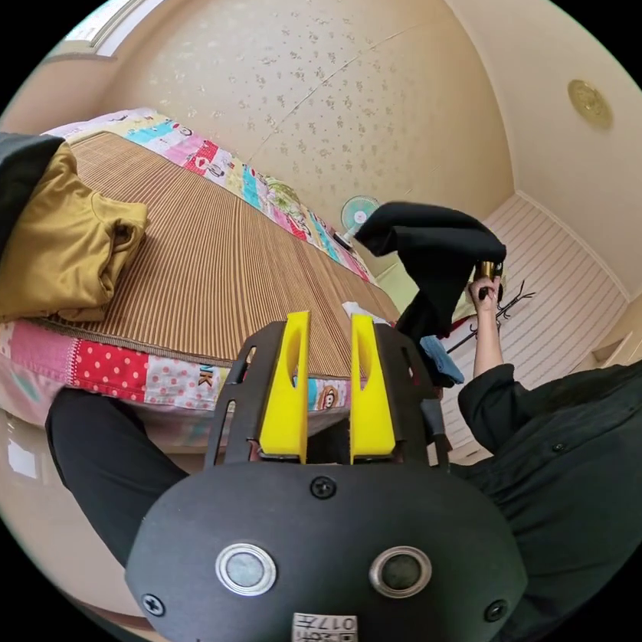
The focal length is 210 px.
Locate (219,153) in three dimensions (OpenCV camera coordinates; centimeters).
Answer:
(-60.2, -95.7, 94.2)

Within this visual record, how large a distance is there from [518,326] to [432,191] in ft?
5.17

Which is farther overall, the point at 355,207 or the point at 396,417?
the point at 355,207

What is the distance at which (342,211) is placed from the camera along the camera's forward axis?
59.50 inches

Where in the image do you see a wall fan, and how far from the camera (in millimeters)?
[358,212], 1456 millimeters

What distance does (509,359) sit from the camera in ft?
5.20

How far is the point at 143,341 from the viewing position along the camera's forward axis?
0.24 metres

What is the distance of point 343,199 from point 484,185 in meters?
1.67

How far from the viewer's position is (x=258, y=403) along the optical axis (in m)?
0.07

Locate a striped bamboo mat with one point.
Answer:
(214, 265)

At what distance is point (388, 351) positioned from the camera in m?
0.09

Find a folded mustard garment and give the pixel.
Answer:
(66, 247)

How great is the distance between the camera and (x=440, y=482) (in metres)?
0.04

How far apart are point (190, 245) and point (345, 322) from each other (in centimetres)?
55.1

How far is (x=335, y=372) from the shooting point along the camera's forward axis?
20.93 inches

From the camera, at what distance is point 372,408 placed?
0.236 ft

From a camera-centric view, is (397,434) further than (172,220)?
No

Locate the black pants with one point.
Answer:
(434, 247)

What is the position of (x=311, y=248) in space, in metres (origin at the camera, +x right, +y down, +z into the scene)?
(-0.050, -0.356, 1.028)

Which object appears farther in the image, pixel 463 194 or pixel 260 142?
pixel 463 194

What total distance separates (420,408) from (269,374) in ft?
0.20
